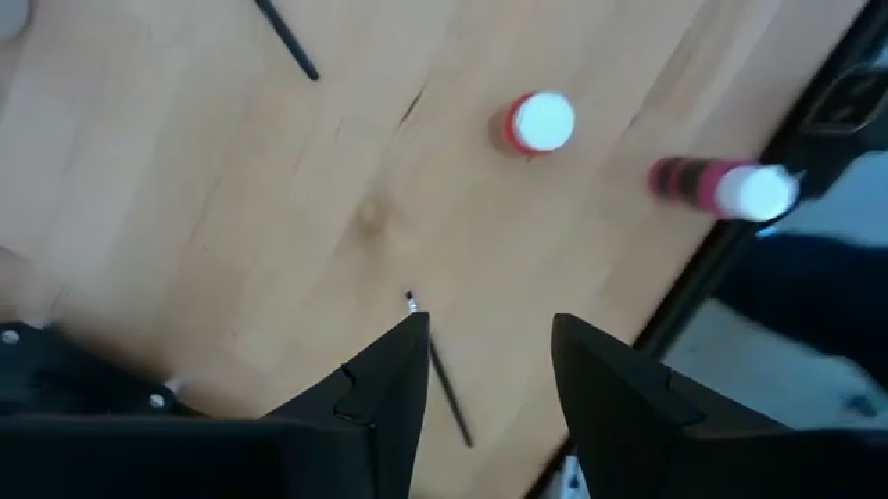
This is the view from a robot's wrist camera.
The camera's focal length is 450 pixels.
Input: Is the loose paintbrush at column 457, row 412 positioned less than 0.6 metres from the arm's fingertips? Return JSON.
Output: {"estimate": true}
